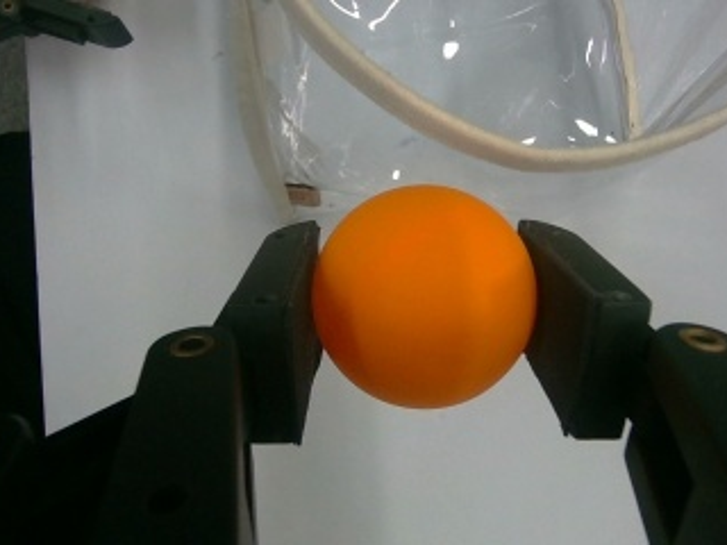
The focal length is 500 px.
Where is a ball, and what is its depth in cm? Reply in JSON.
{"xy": [423, 296], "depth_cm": 8.6}
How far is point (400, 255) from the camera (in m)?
0.089
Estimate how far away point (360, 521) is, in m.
0.298
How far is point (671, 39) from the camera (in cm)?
32.0
